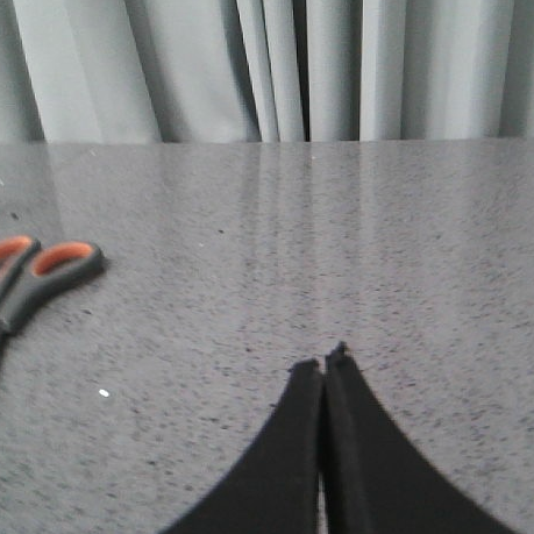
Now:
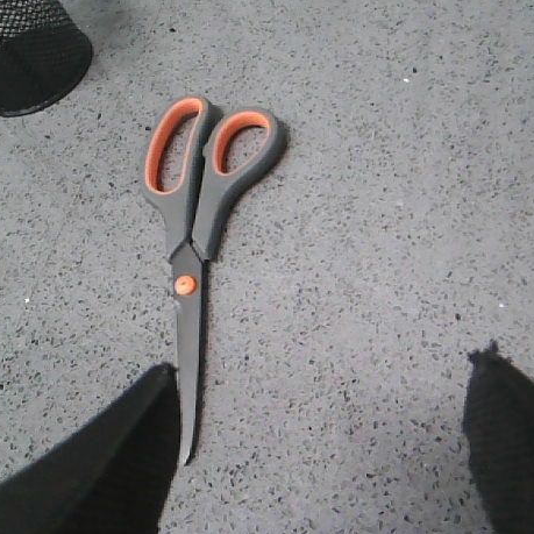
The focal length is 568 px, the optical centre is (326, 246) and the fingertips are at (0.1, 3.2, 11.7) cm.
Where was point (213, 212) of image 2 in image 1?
[22, 299]
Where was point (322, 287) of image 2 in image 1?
[123, 344]
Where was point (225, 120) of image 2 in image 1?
[50, 248]
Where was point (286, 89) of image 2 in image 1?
[111, 241]
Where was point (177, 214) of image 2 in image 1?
out of view
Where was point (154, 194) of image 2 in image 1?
out of view
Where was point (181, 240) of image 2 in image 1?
out of view
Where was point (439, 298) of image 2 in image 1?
[232, 341]
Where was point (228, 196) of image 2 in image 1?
[40, 290]
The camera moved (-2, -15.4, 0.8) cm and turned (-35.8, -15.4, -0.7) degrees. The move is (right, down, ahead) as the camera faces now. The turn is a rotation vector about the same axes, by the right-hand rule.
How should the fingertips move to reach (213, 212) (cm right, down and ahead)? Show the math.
In image 1: (22, 299)
Lens distortion: small
Without the rotation = (22, 299) rotated by (35.8, 15.4, 0.7) degrees = (174, -78)
Parallax in y = -78 − 212 = -290 px
Pixels from centre = -78 − 246 = -324 px
Depth = (focal length × move down − pixels from centre × move ahead) ÷ parallax = (568 × (-15.4) − (-324) × 0.8) ÷ (-290) = (-8747.2 − (-259.2)) ÷ (-290) = -8488 ÷ (-290) = 29.3 cm
Right of the camera = (x − centre x) × depth ÷ focal length = (213 − 326) × 29.3 ÷ 568 = -5.8 cm
Down from the camera = (y − centre y) × depth ÷ focal length = (212 − 246) × 29.3 ÷ 568 = -1.8 cm
Offset = (right, down, depth) − fingertips = (-5.8, -1.8, 29.3) − (0.1, 3.2, 11.7) = (-5.9, -5.0, 17.6) cm
Is that point where the fingertips would close? no
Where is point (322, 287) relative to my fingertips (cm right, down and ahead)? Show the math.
In image 1: (123, 344)
Lens distortion: small
Without the rotation = (123, 344) rotated by (35.8, 15.4, 0.7) degrees = (278, -30)
Parallax in y = -30 − 287 = -317 px
Pixels from centre = -30 − 246 = -276 px
Depth = (focal length × move down − pixels from centre × move ahead) ÷ parallax = (568 × (-15.4) − (-276) × 0.8) ÷ (-317) = (-8747.2 − (-220.8)) ÷ (-317) = -8526.4 ÷ (-317) = 26.9 cm
Right of the camera = (x − centre x) × depth ÷ focal length = (322 − 326) × 26.9 ÷ 568 = -0.2 cm
Down from the camera = (y − centre y) × depth ÷ focal length = (287 − 246) × 26.9 ÷ 568 = 1.9 cm
Offset = (right, down, depth) − fingertips = (-0.2, 1.9, 26.9) − (0.1, 3.2, 11.7) = (-0.3, -1.3, 15.2) cm
Is that point where the fingertips would close? no
